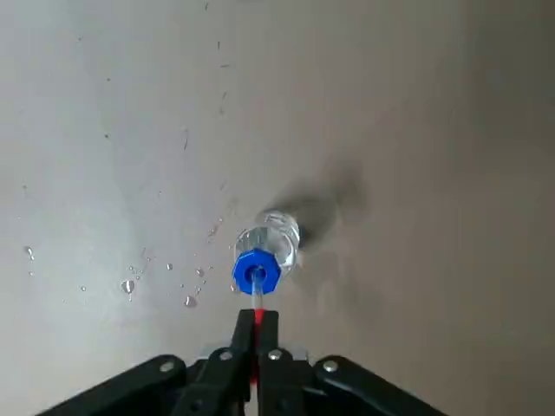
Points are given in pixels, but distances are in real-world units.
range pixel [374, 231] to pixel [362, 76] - 15.2 cm
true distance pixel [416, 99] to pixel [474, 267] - 18.1 cm
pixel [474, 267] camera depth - 34.3 cm
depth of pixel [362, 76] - 31.4 cm
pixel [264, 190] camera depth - 34.5 cm
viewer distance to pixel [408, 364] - 37.3 cm
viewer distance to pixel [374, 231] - 34.4 cm
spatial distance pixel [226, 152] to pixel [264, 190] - 5.5 cm
